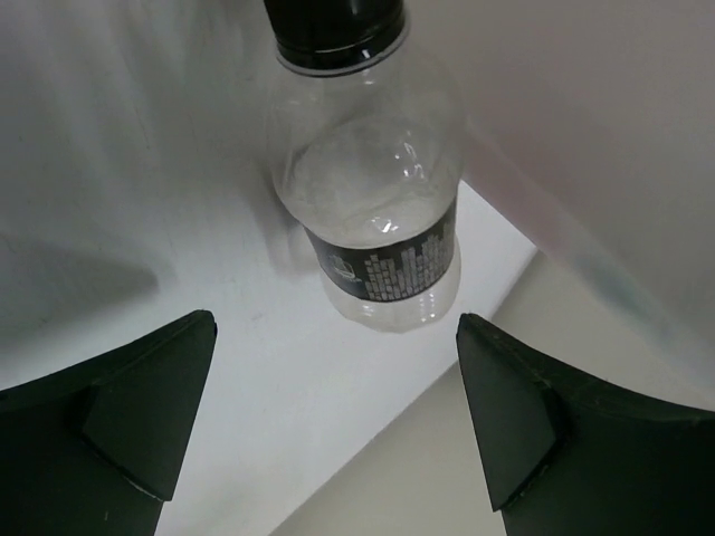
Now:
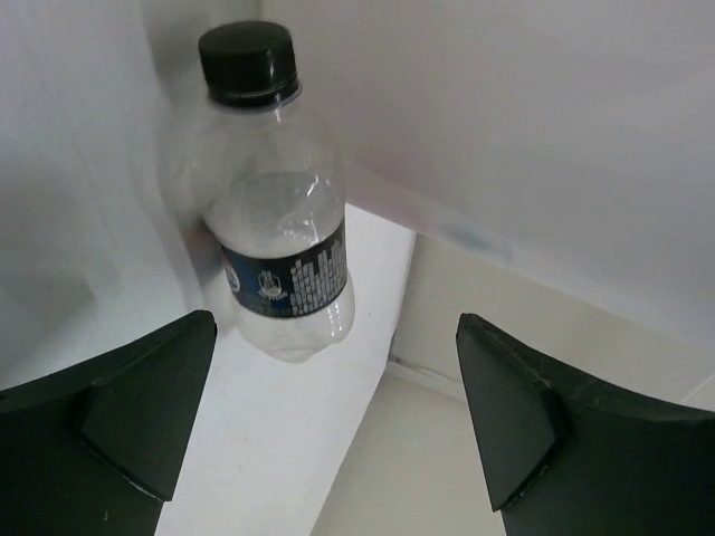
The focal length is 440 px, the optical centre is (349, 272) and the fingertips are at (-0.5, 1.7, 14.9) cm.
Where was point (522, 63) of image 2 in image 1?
out of view
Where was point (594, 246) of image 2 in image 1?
out of view
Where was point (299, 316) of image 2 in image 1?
[377, 301]
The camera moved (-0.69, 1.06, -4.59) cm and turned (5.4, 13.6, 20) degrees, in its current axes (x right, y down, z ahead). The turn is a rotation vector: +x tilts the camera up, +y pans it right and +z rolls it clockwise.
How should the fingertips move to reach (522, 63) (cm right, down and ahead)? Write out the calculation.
Match in image 1: out of view, so can't triangulate
Depth by eye: about 13.8 cm
Right of the camera = (x - centre x) * depth / focal length = (522 - 349) * 13.8 / 440 = 5.4 cm
Down from the camera = (y - centre y) * depth / focal length = (63 - 272) * 13.8 / 440 = -6.6 cm
Offset = (right, down, depth) - fingertips = (5.4, -6.6, 13.8) - (-0.5, 1.7, 14.9) = (5.9, -8.3, -1.1) cm
If I closed now, would that point be between the fingertips? no
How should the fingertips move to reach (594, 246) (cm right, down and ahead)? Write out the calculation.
Match in image 1: out of view, so can't triangulate
Depth by eye: about 15.5 cm
Right of the camera = (x - centre x) * depth / focal length = (594 - 349) * 15.5 / 440 = 8.6 cm
Down from the camera = (y - centre y) * depth / focal length = (246 - 272) * 15.5 / 440 = -0.9 cm
Offset = (right, down, depth) - fingertips = (8.6, -0.9, 15.5) - (-0.5, 1.7, 14.9) = (9.1, -2.6, 0.6) cm
If I closed now, would that point be between the fingertips? no
